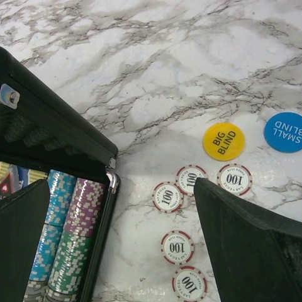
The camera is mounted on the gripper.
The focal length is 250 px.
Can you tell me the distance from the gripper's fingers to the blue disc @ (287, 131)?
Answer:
245 millimeters
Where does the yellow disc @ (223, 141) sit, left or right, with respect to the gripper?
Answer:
Right
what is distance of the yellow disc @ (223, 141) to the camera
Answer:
315 millimeters
